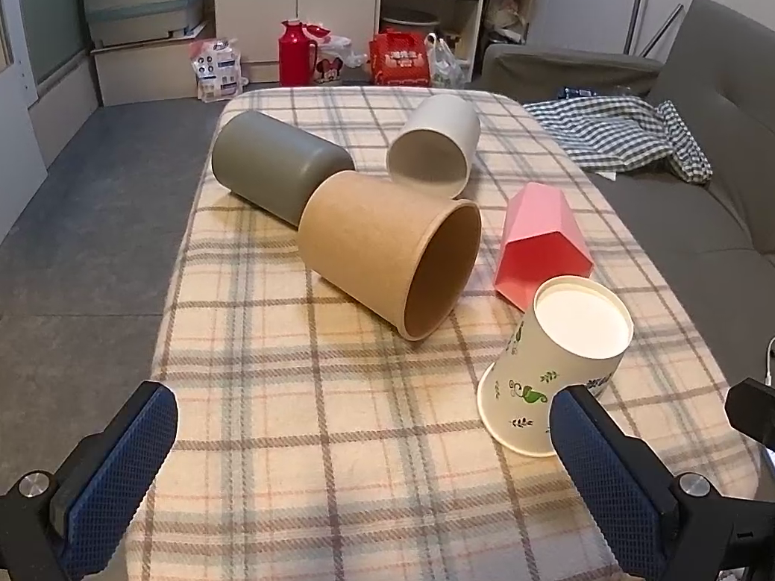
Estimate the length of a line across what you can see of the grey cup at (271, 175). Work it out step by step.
True size: about 6.9 cm
Opposite edges: (255, 206), (298, 127)
Apparent size = sqrt((298 - 255)^2 + (206 - 127)^2) = 90 px
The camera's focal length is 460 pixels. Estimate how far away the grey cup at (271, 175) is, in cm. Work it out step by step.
Distance = focal length * true size / apparent size = 460 * 6.9 / 90 = 35.3 cm
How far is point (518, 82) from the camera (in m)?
1.082
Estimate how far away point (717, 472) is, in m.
0.203
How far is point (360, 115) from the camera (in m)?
0.518
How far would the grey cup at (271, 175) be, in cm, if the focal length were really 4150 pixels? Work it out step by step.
Distance = focal length * true size / apparent size = 4150 * 6.9 / 90 = 318.2 cm
